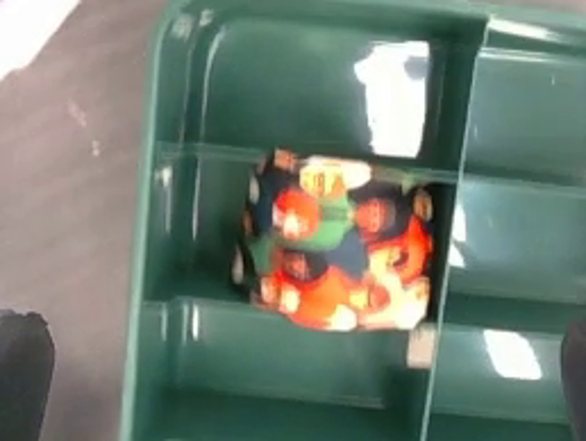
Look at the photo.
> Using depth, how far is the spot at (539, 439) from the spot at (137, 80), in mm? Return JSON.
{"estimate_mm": 239}
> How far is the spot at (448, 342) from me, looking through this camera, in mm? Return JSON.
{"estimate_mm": 407}
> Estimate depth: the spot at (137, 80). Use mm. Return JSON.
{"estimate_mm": 397}
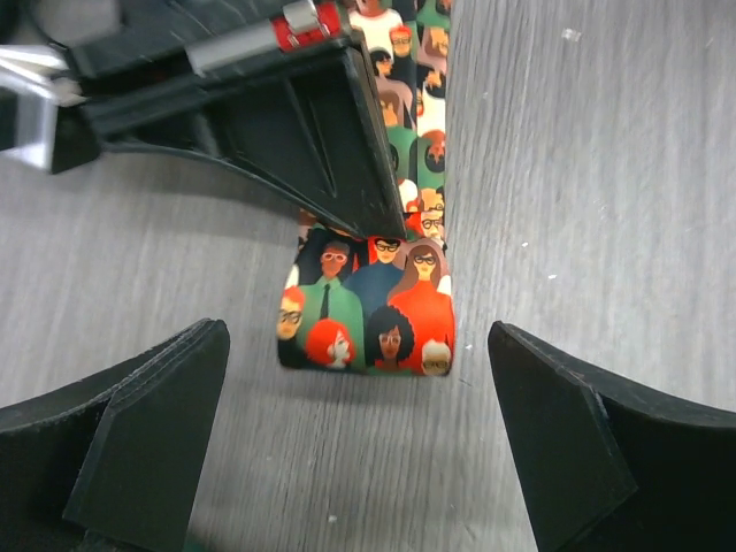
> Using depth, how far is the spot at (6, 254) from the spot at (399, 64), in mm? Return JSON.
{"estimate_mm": 208}
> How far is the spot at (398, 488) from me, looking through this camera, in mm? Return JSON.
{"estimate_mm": 186}
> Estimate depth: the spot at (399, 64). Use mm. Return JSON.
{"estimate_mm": 205}
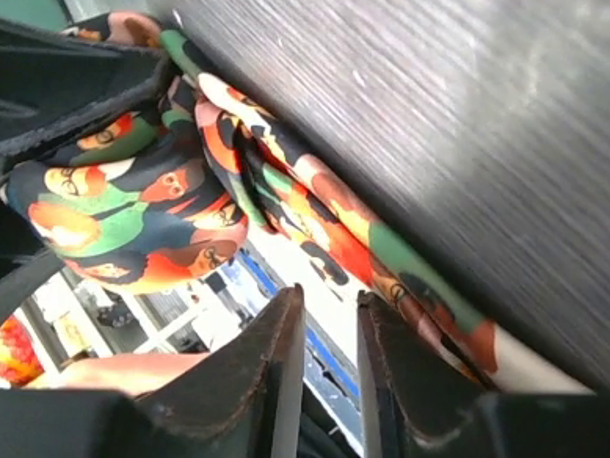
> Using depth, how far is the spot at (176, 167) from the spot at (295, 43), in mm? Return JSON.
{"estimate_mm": 62}
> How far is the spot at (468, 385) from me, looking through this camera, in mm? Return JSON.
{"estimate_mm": 87}
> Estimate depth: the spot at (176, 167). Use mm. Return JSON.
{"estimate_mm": 149}
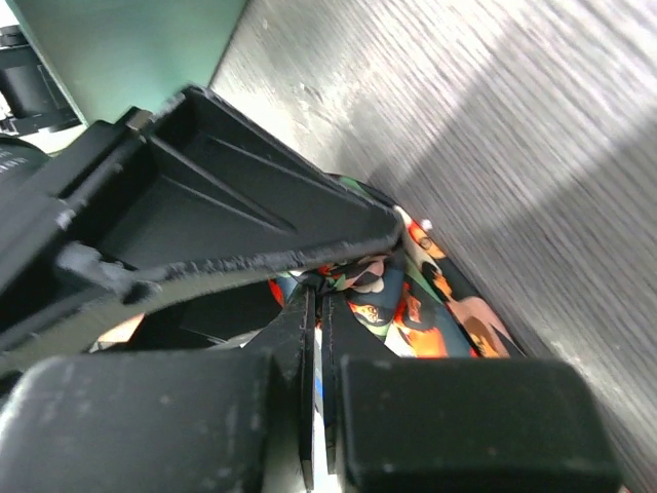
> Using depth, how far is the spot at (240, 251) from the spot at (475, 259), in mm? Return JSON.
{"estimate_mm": 67}
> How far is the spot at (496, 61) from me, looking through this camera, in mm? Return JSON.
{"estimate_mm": 84}
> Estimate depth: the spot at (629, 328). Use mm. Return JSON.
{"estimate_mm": 80}
